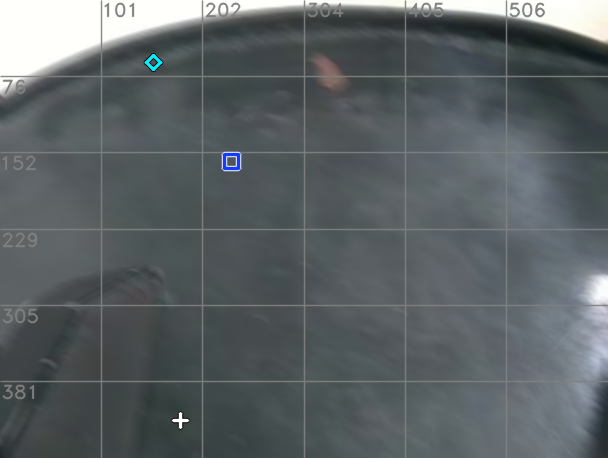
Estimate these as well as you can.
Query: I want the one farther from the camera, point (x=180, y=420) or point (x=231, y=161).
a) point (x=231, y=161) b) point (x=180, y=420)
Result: a) point (x=231, y=161)
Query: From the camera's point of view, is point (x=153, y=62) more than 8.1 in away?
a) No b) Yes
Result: a) No
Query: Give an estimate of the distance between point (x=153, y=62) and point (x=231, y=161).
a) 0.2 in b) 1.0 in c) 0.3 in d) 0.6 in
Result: b) 1.0 in
